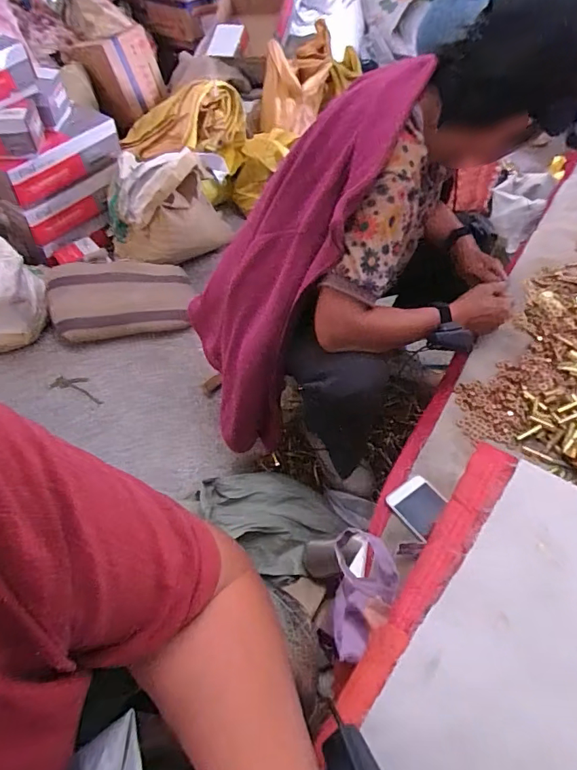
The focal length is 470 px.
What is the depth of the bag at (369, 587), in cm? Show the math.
Edges: (360, 530), (355, 663)
Real size ≈ 14.4 cm
Apparent size = √((360 - 355)² + (663 - 530)²) = 133 px
Depth = focal length × real size / apparent size = 470 × 14.4 / 133 = 50.9 cm
